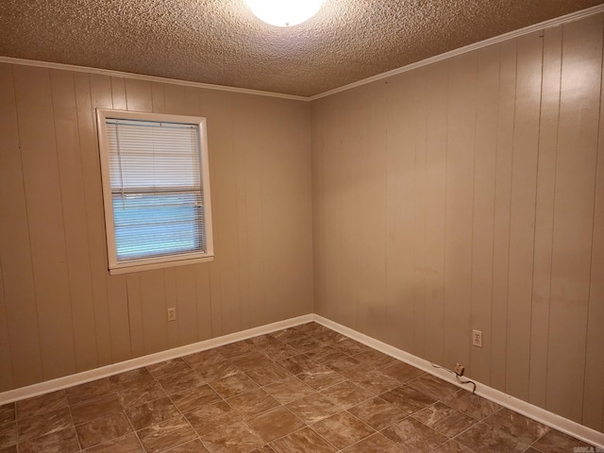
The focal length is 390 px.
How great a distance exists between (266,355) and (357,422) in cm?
120

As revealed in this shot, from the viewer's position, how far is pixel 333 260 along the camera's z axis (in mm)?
3934

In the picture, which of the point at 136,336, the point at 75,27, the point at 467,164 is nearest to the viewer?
the point at 75,27

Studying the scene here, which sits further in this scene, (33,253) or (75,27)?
(33,253)

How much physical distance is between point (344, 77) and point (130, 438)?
3043 millimetres

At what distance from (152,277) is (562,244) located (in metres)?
2.95

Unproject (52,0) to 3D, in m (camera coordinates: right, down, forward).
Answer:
(-1.19, -1.08, 1.85)

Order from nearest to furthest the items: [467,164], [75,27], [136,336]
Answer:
[75,27] < [467,164] < [136,336]

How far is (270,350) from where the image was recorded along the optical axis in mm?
3510

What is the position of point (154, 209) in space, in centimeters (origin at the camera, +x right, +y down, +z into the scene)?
(-124, -15, 326)

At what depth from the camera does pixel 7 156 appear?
2.65 metres

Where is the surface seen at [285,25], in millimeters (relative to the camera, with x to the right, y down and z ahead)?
(-82, -997, 1934)

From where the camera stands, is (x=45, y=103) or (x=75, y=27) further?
(x=45, y=103)

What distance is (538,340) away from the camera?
93.7 inches

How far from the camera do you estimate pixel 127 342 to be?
3.19 metres

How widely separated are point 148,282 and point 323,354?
5.30 feet

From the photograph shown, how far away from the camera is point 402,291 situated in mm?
3213

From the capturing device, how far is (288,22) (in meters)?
1.88

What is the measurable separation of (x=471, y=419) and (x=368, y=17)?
96.5 inches

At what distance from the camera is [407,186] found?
309cm

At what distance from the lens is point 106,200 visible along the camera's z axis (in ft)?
9.86

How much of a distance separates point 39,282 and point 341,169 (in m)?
2.63

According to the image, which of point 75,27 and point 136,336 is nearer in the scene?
point 75,27
